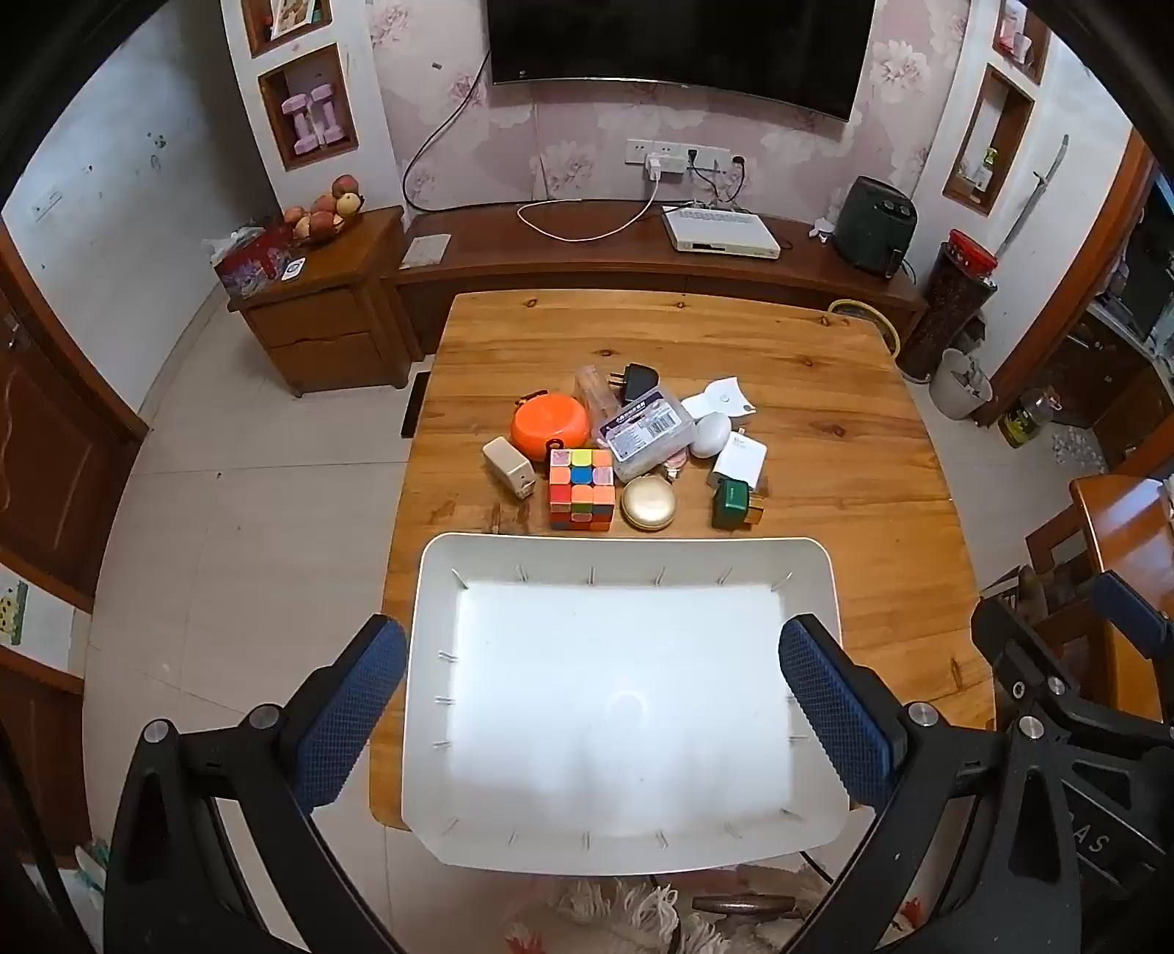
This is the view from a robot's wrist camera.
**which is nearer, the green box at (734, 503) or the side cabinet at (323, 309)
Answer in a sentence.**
Of the green box at (734, 503) and the side cabinet at (323, 309), the shallower in depth is the green box.

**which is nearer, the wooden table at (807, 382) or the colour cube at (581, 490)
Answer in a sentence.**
Of the wooden table at (807, 382) and the colour cube at (581, 490), the shallower in depth is the colour cube.

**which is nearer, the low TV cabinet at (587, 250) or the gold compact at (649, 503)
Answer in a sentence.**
Of the low TV cabinet at (587, 250) and the gold compact at (649, 503), the shallower in depth is the gold compact.

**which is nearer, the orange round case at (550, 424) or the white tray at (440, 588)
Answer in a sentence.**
Of the orange round case at (550, 424) and the white tray at (440, 588), the shallower in depth is the white tray.

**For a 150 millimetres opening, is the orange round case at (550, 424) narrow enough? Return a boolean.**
True

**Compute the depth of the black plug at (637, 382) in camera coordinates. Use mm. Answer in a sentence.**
The camera is separated from the black plug at (637, 382) by 472 millimetres.

